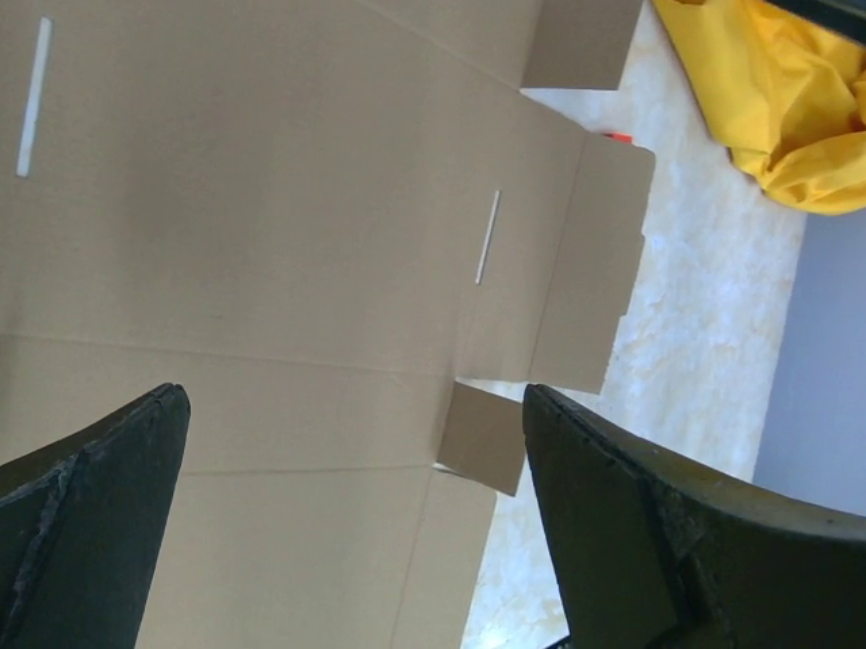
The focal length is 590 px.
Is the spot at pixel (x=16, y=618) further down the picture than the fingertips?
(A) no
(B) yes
B
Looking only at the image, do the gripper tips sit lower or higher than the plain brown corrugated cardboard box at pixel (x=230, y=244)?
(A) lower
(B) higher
A
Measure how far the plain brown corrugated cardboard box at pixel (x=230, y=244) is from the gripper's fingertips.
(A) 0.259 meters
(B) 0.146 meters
B
